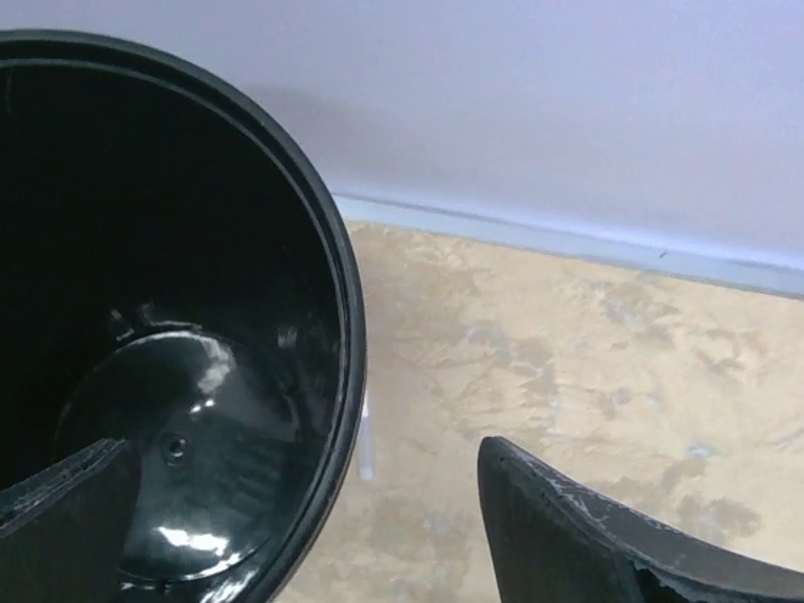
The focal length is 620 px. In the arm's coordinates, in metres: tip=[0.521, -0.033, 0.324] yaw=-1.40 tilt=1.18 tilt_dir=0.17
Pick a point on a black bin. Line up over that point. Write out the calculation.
Black bin: at (68, 285)
Going straight down, the gripper lands at: (317, 528)
Gap right in the image ~ -0.131 m
Gap up in the image ~ 0.112 m
Image right, in the arm's axes = (cos(yaw), sin(yaw)) = (cos(-1.40), sin(-1.40)) = (0.170, -0.985)
Image up, in the arm's axes = (-sin(yaw), cos(yaw)) = (0.985, 0.170)
Move = gap right * image right + gap up * image up = -0.131 * (0.170, -0.985) + 0.112 * (0.985, 0.170) = (0.088, 0.148) m
Goal = tip + move = (0.521, -0.033) + (0.088, 0.148) = (0.609, 0.115) m
Length of the move = sqrt(0.088**2 + 0.148**2) = 0.172 m
Lined up before moving (within 0.02 m)? 0.172 >= 0.02, so no
